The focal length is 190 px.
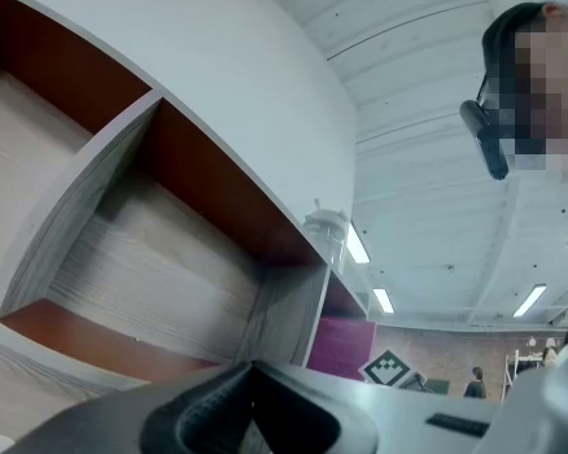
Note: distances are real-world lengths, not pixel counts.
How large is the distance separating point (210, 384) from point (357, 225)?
265.0cm

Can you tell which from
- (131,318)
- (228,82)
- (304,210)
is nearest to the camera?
(131,318)

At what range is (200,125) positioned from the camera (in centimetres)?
16.2

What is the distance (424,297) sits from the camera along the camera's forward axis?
11.262 feet

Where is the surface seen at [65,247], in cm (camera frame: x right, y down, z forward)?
(-20.8, 0.9, 11.9)

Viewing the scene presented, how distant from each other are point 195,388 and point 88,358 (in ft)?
0.669

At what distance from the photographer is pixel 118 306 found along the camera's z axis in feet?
0.544

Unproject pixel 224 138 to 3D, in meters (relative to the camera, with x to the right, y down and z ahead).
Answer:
(-0.105, -0.171, 0.352)

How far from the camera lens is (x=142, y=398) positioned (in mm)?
41

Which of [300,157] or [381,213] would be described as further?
[381,213]

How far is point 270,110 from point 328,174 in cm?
30.3

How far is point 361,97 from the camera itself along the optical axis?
55.51 inches

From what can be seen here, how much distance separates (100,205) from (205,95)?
285 mm

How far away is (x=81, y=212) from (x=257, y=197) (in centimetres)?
18.0

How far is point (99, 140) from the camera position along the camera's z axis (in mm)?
93

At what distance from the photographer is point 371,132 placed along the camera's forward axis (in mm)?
1609

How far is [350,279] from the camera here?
354.8 cm

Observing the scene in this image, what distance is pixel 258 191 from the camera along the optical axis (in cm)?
21.4

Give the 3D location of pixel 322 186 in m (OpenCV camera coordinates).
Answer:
(0.123, -0.131, 0.639)

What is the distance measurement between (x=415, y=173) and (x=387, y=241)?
1.115 metres

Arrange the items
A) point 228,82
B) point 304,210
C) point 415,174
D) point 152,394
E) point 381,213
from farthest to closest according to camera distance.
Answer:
point 381,213 → point 415,174 → point 304,210 → point 228,82 → point 152,394

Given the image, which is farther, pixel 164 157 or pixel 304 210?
pixel 304 210

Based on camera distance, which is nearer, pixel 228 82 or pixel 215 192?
pixel 215 192
